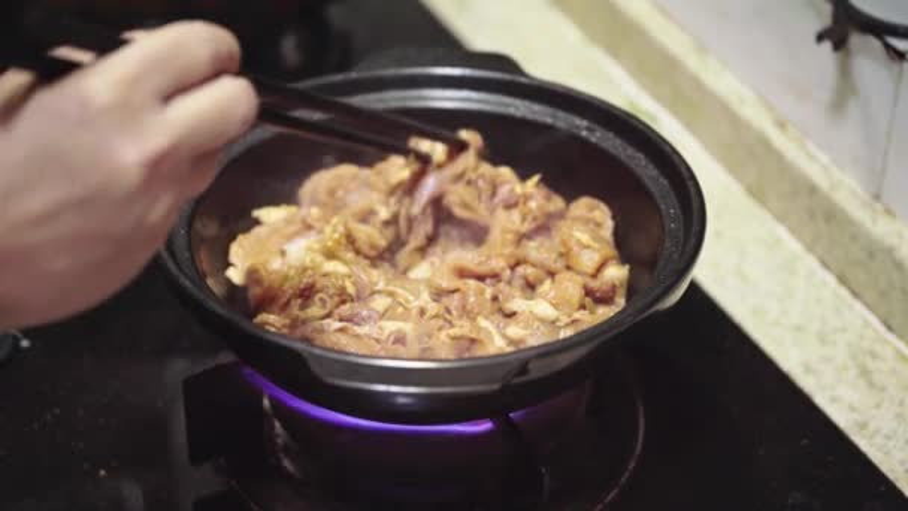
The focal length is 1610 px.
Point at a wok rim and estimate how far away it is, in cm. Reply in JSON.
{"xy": [550, 348], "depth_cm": 68.8}
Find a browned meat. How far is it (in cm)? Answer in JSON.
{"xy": [430, 259], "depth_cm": 85.6}
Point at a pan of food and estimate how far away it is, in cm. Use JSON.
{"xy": [439, 244], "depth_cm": 86.6}
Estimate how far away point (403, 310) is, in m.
0.80
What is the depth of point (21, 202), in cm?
59.3
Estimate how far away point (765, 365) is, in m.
0.88
